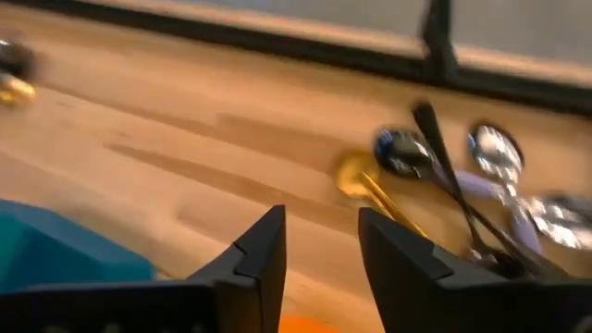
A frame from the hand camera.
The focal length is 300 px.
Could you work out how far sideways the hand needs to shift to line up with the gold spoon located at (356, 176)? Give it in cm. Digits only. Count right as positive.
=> 3.5
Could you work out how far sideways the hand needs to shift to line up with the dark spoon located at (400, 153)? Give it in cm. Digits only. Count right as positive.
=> 6.9
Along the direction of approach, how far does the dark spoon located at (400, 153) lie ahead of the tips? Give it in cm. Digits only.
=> 13.6
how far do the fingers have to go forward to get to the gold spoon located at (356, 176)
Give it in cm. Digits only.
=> 13.8
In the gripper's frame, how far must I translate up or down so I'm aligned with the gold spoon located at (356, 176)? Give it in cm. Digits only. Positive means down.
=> 4.1
